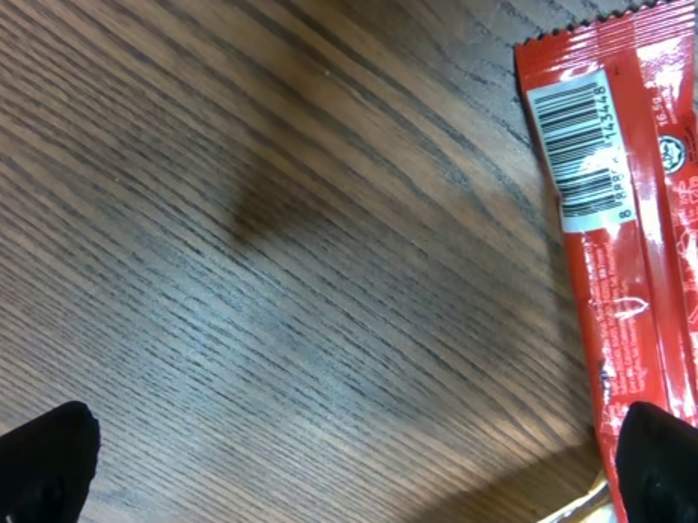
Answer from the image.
> Estimate the distance from the camera to the surface at (315, 505). Roughly is fine. Use a full sentence.
The camera is separated from the surface at (315, 505) by 16 centimetres.
> Where along the depth axis is the surface at (401, 460), counting from the camera? Roughly is fine. Use a full sentence.
In this image, the depth of the surface at (401, 460) is roughly 15 centimetres.
> What is the depth value of the surface at (195, 272)? Roughly is fine. Use a full sentence.
In this image, the depth of the surface at (195, 272) is roughly 13 centimetres.
> Can you tell me which is farther away, the surface at (596, 335) or the surface at (150, 363)? Use a full sentence.
Between the surface at (150, 363) and the surface at (596, 335), the one that lies farther from the camera is the surface at (150, 363).
> How far does the camera sit from the surface at (383, 442)? Roughly is fine. Use a full sentence.
The picture puts the surface at (383, 442) at a depth of 15 centimetres.
> Give me the range from the camera to the surface at (279, 278). Roughly is fine. Use a full sentence.
The distance from the camera to the surface at (279, 278) is 13 centimetres.
